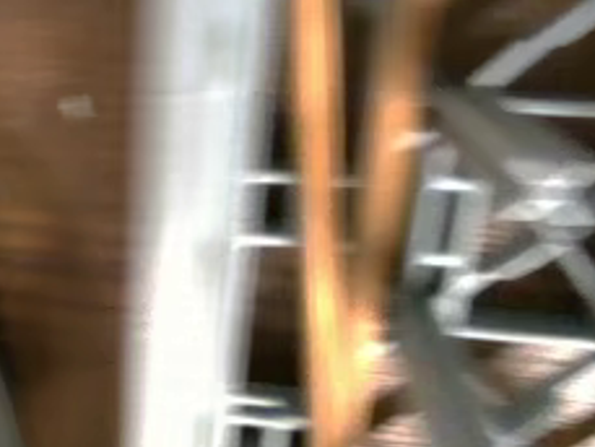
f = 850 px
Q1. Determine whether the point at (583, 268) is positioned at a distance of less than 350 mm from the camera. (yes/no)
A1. yes

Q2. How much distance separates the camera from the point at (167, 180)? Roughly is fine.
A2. around 124 mm

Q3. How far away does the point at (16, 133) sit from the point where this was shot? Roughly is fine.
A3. around 223 mm

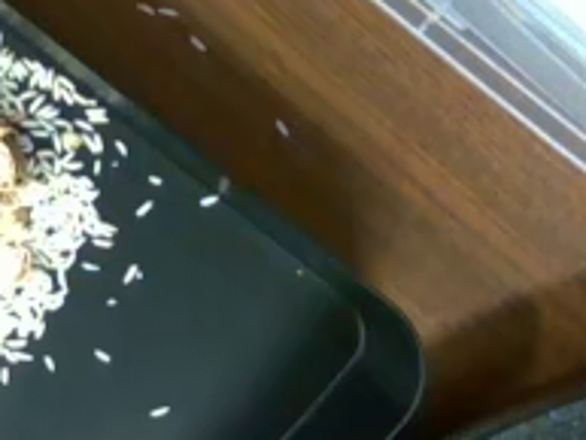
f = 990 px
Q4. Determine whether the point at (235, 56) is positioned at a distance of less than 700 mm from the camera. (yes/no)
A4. yes

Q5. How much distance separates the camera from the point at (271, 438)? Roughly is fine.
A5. around 342 mm

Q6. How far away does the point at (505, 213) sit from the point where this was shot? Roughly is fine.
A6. around 343 mm

